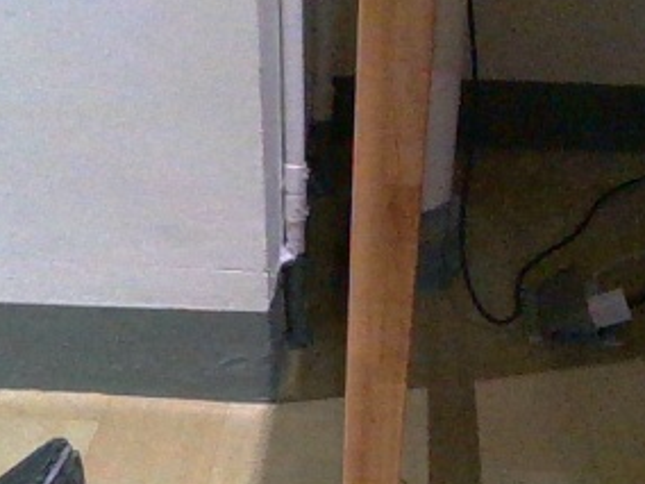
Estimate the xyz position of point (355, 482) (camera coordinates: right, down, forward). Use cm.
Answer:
(2.1, 15.2, 56.7)

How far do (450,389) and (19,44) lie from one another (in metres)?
0.546

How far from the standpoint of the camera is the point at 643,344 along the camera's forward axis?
3.464 ft

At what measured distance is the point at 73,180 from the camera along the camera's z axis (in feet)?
2.640

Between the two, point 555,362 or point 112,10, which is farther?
point 555,362

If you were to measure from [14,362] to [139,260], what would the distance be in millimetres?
184

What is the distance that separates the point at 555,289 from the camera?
3.674ft

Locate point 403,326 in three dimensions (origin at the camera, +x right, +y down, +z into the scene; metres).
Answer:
(0.048, 0.050, 0.537)

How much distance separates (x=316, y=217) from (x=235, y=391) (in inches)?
12.00

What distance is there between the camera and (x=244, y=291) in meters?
0.846

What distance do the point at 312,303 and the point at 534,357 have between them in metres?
0.269

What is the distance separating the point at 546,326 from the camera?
1.070m

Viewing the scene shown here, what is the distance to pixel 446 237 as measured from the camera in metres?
1.099

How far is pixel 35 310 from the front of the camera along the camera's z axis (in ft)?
2.859

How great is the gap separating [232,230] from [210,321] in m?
0.106

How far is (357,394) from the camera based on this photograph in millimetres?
557

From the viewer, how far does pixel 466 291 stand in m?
1.150

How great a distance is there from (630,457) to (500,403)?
0.471 feet

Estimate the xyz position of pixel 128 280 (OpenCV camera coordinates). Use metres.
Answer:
(-0.179, 0.036, 0.845)
